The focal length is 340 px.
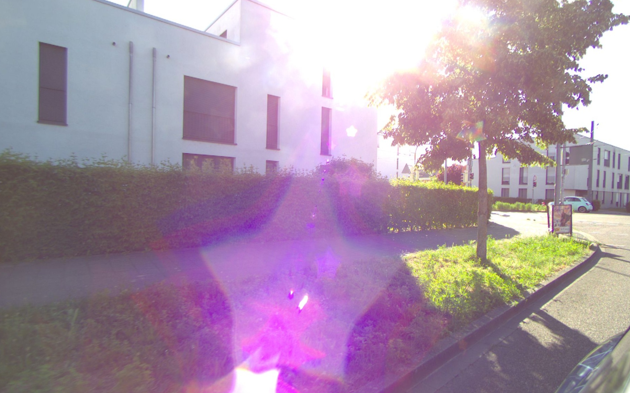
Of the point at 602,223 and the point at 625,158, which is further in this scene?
the point at 625,158

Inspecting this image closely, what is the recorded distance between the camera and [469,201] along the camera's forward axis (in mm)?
13454

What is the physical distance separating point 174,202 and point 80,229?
1.62 m

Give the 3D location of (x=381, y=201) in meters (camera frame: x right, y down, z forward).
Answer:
(2.04, 0.16, 10.33)

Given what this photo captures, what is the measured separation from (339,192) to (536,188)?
1797 inches

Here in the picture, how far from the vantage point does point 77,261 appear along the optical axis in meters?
5.54

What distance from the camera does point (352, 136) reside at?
18.4 m

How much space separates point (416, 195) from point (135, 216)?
27.4 feet

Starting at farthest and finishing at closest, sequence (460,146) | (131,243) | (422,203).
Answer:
(422,203) > (460,146) > (131,243)

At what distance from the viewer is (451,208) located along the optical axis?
12.5m

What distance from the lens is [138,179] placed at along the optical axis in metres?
6.40

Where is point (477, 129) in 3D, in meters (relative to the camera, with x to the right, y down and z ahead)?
(2.90, -1.14, 6.04)

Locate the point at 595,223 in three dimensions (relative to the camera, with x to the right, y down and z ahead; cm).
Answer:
(1385, 131, 1681)

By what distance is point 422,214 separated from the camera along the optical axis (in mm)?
11800

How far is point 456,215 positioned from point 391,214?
11.3 ft

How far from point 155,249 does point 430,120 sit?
5.79m

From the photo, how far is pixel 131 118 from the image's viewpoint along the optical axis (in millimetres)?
11799

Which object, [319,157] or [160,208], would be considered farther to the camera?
[319,157]

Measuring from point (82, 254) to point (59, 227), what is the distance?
25.6 inches

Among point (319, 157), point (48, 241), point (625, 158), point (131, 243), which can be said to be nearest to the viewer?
point (48, 241)

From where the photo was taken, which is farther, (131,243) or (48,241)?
(131,243)

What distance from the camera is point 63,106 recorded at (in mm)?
10813

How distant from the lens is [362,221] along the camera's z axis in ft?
32.6
